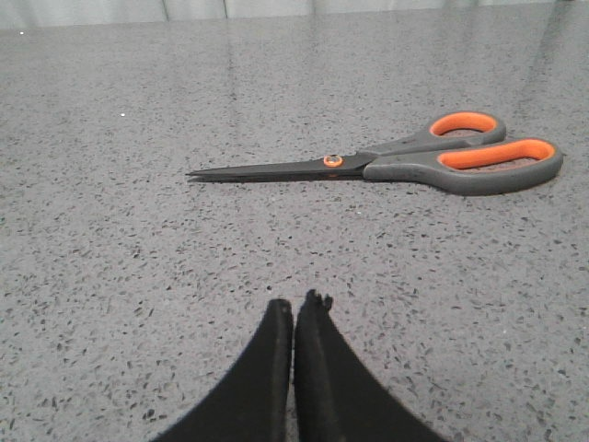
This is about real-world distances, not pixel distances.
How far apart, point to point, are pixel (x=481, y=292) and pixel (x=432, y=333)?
3.1 centimeters.
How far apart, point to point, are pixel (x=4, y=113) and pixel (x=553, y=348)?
37.7 centimeters.
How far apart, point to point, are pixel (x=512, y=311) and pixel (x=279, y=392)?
12.8 centimeters.
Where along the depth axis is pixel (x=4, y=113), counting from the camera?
34.3 centimeters.
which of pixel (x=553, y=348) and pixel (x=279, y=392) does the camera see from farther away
Pixel (x=553, y=348).
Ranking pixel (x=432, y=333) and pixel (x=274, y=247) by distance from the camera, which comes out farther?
Pixel (x=274, y=247).
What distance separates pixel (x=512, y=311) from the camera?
17.0 centimeters.
